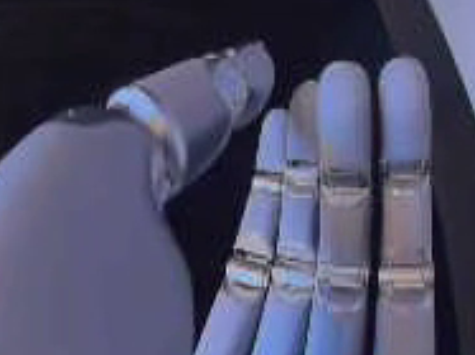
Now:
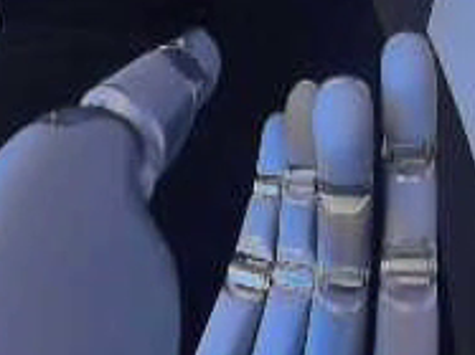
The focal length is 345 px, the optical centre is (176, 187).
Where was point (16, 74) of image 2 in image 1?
out of view
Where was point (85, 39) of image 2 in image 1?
[62, 8]
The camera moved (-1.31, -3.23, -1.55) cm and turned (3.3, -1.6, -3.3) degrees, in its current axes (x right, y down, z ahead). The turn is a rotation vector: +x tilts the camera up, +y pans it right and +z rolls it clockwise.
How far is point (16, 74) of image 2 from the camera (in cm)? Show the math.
Same point in image 1: out of view, so can't triangulate
Depth ≈ 115.8 cm
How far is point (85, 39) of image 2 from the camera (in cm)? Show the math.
Same point in image 1: (62, 8)
Lens distortion: too large to triangulate
Depth ≈ 108.9 cm
